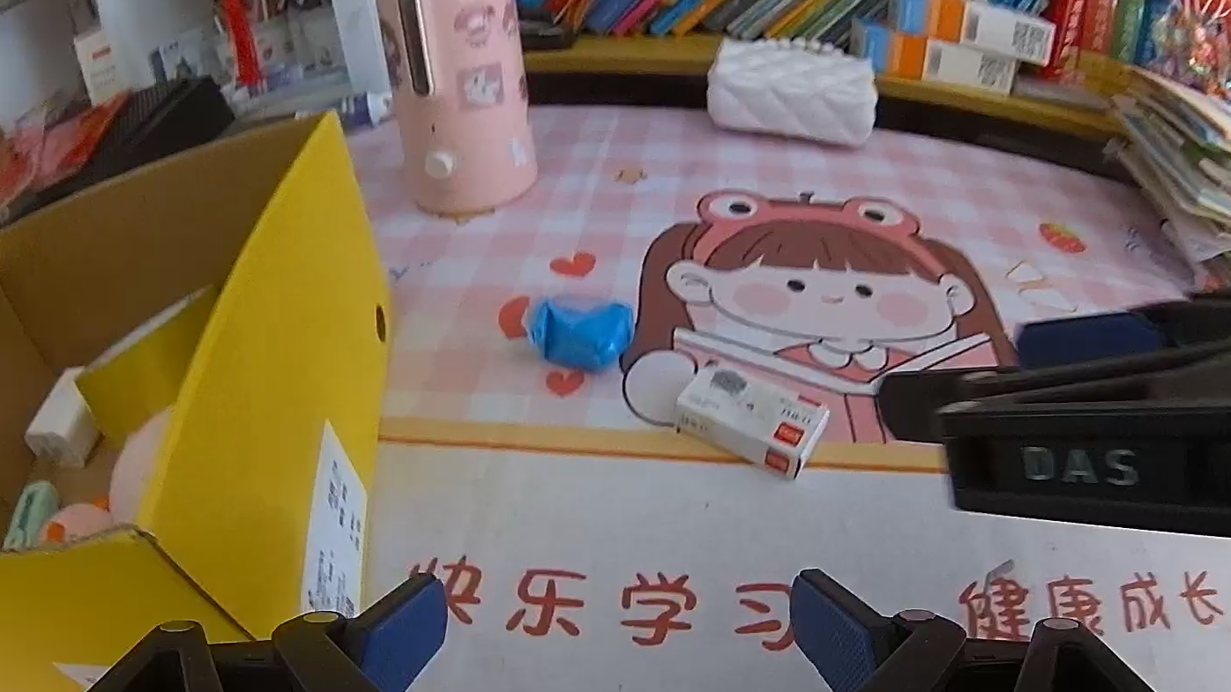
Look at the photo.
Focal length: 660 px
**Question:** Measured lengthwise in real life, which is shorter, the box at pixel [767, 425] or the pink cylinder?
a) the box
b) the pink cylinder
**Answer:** a) the box

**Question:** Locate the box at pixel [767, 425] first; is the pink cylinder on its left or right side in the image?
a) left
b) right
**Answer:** a) left

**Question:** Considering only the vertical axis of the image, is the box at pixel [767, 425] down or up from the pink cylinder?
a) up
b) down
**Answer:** b) down

